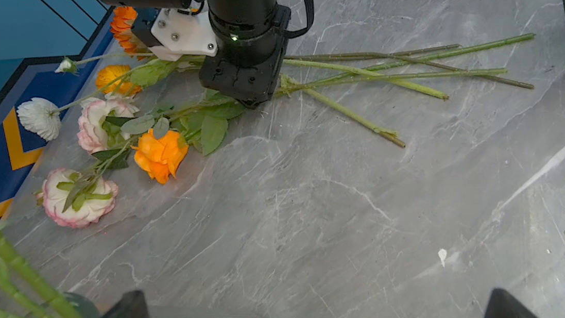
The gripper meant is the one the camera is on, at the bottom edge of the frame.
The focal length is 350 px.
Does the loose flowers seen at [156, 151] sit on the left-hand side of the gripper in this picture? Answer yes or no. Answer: yes
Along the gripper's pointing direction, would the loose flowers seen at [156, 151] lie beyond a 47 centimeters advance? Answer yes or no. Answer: no
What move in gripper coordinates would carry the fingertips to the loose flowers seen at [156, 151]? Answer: 18.9 centimeters to the left, then 14.0 centimeters down, then 29.4 centimeters forward
